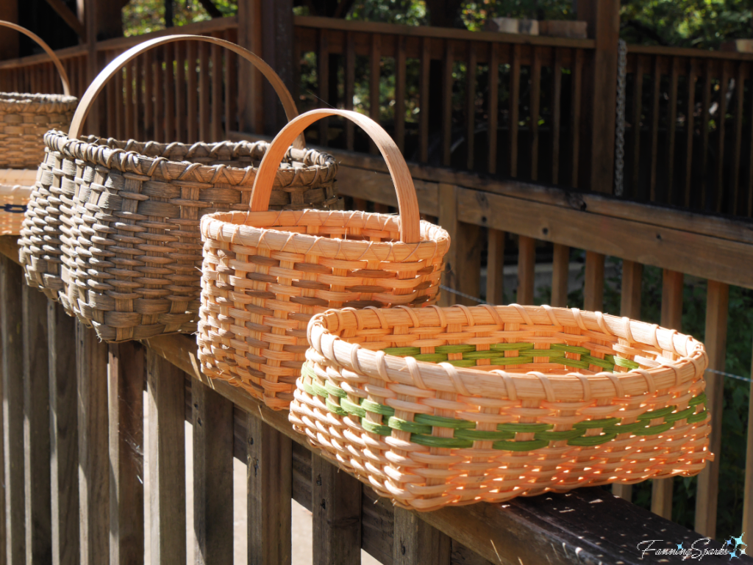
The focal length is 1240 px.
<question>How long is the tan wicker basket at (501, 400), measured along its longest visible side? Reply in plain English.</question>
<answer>Taking its longest dimension, the tan wicker basket at (501, 400) measures about 362mm.</answer>
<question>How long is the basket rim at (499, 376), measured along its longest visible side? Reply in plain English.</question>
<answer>Taking its longest dimension, the basket rim at (499, 376) measures about 345mm.</answer>
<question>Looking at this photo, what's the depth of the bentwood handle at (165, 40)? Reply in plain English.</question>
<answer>The distance between the lens and the bentwood handle at (165, 40) is 1792mm.</answer>
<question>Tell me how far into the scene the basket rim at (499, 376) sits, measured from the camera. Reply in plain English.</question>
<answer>From the viewpoint of this photo, the basket rim at (499, 376) is 1037mm away.</answer>
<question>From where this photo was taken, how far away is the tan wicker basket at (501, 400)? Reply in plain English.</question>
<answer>Measured from the camera, the tan wicker basket at (501, 400) is 1039mm away.</answer>
